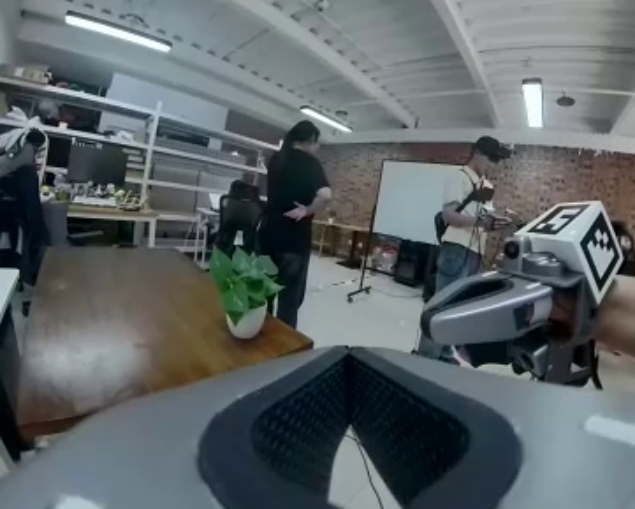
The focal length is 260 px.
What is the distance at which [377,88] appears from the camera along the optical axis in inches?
127.62

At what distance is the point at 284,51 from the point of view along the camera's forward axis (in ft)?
9.213

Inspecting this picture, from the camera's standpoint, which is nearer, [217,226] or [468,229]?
[468,229]

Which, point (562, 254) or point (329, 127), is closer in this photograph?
point (562, 254)

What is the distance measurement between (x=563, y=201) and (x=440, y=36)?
2.775 metres

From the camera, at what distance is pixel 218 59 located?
10.217 ft

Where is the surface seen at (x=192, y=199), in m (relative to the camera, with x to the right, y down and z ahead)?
(-2.272, -0.943, 4.606)

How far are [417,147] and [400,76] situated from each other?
1.554 m

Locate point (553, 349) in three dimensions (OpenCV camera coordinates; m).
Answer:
(0.197, 0.088, 0.176)

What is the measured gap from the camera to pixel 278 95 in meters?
3.915

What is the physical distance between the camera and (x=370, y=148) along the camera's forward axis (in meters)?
4.815

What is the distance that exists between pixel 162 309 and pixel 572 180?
451.4 centimetres

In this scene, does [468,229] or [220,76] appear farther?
[220,76]

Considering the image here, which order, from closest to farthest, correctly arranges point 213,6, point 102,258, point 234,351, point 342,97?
point 234,351 < point 102,258 < point 213,6 < point 342,97

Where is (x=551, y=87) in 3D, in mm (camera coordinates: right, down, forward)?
(2729, -1904, 2078)

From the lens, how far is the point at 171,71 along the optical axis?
303.0cm

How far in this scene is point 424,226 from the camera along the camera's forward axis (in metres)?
2.761

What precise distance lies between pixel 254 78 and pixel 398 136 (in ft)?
8.631

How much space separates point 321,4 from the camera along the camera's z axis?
1.802 metres

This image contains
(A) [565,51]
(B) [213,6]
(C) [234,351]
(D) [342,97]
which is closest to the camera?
(C) [234,351]

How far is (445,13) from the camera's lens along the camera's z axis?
143.0cm

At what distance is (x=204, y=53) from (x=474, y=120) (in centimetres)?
424.3

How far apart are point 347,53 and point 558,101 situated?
2.444 metres
